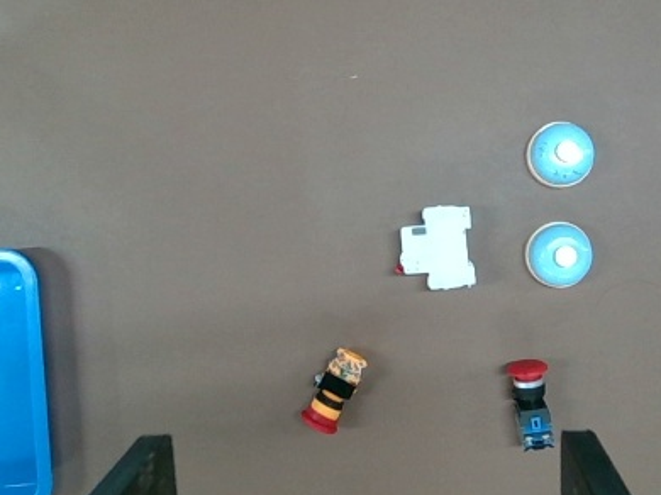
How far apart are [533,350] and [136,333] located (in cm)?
39.6

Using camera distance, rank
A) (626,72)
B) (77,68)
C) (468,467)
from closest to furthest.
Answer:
(626,72), (468,467), (77,68)

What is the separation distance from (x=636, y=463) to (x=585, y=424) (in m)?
0.063

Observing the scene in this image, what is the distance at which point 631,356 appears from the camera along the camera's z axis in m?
0.619

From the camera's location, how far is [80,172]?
69.3cm

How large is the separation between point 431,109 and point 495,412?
30.6 cm

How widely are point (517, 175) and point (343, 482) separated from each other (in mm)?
350

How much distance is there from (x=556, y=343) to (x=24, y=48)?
615 millimetres

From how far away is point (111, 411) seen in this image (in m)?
0.698

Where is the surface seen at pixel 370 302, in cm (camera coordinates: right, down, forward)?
(4.1, 5.4, 65.5)

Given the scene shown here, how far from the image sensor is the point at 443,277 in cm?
61.1

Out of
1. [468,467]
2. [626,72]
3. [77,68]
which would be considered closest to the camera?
[626,72]

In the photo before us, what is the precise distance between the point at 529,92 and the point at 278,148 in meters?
0.256

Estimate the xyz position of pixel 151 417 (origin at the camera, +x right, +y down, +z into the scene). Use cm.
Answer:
(-17.6, 16.9, 69.2)

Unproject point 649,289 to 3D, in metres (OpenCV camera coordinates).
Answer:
(0.313, 0.042, 0.613)

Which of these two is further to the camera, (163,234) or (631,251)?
(163,234)

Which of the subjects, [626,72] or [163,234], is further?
[163,234]

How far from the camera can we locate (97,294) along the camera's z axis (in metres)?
0.695

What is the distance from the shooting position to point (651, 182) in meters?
0.608

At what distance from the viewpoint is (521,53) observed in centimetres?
62.2

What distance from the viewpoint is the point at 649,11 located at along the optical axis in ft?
1.968

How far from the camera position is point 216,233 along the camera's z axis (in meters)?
0.675
